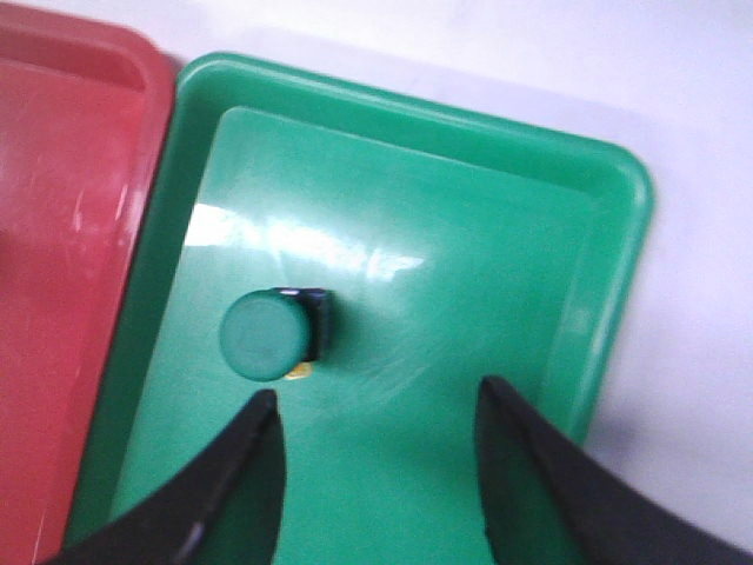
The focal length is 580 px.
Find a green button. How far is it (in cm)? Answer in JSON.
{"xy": [265, 332], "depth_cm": 23.5}
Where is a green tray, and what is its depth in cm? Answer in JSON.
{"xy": [472, 240], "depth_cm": 30.8}
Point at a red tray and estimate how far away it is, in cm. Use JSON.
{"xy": [85, 87], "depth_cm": 32.9}
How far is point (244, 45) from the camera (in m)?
0.323
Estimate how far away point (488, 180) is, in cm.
30.9
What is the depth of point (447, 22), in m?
0.314
